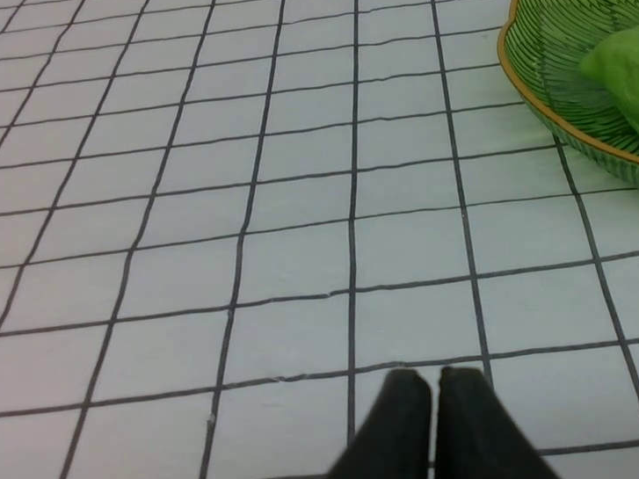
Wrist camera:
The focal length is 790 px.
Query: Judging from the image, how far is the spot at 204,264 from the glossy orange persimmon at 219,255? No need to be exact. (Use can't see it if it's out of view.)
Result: can't see it
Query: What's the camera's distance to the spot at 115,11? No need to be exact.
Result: approximately 22 in
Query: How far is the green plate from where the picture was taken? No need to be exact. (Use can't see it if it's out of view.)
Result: approximately 12 in
